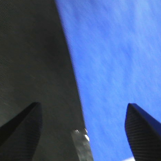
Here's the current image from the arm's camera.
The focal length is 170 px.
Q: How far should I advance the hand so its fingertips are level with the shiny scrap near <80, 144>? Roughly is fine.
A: 0.15 meters.
